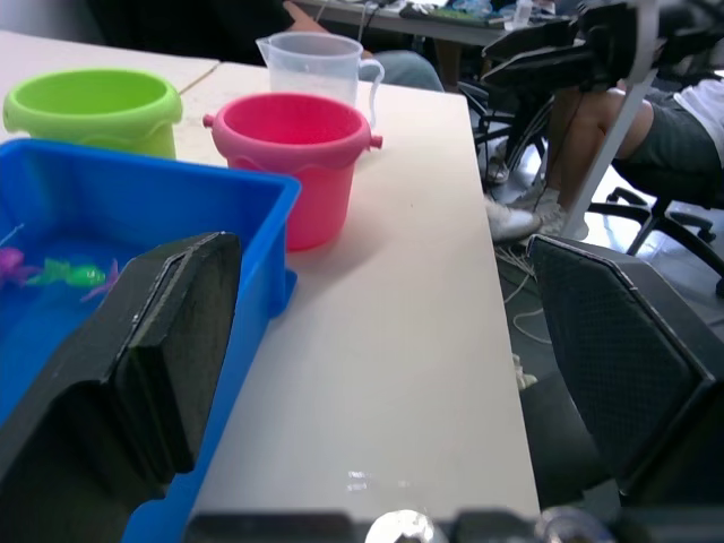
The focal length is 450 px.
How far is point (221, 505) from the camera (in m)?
0.191
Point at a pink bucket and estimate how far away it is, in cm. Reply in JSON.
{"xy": [312, 152], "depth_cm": 28.1}
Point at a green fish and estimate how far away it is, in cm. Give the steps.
Position in the image: (86, 276)
Endpoints: (41, 272), (106, 275)
Span in pixels = sqrt((106 - 41)^2 + (275 - 272)^2) = 65 px
Physical span ≈ 4.0 cm
Depth = focal length * physical span / span in pixels = 450 * 4.0 / 65 = 27.7 cm
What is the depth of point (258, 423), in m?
0.223
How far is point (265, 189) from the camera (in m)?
0.268
